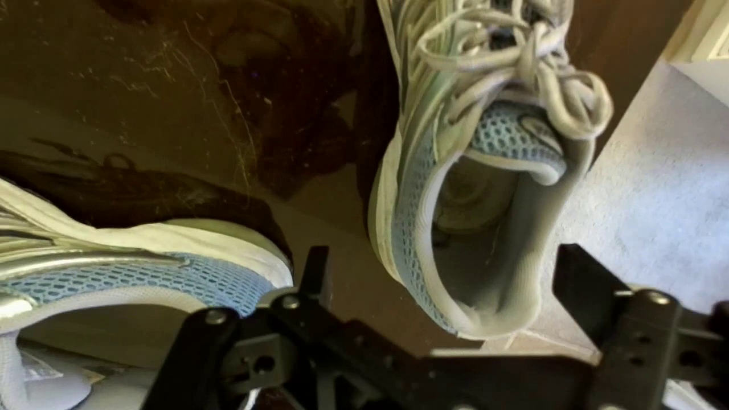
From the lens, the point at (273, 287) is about 227 millimeters away.
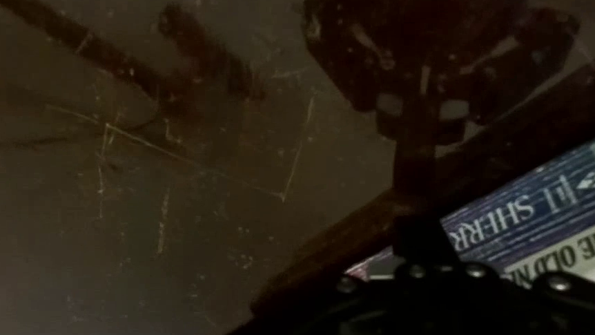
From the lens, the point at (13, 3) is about 156 millimeters away.
